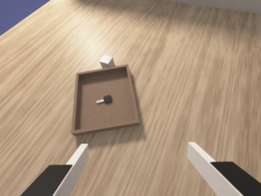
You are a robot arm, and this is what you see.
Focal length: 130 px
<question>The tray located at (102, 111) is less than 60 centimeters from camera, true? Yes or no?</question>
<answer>yes</answer>
